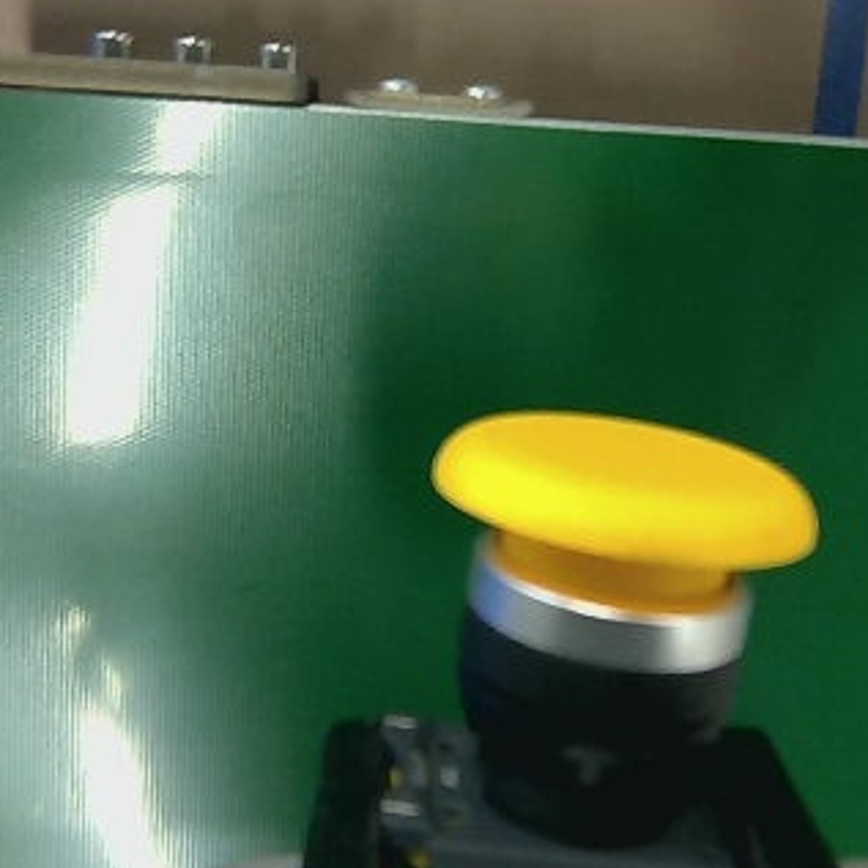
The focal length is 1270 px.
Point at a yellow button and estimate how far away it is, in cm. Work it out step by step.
Location: (622, 513)
Edges: (434, 477), (811, 546)
Size in pixels = sqrt((811 - 434)^2 + (546 - 477)^2) = 383 px
Actual size ≈ 4.4 cm
Depth = focal length * actual size / size in pixels = 1270 * 4.4 / 383 = 14.6 cm
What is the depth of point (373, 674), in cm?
23.4
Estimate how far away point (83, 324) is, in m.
0.223
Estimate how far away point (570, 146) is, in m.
0.221
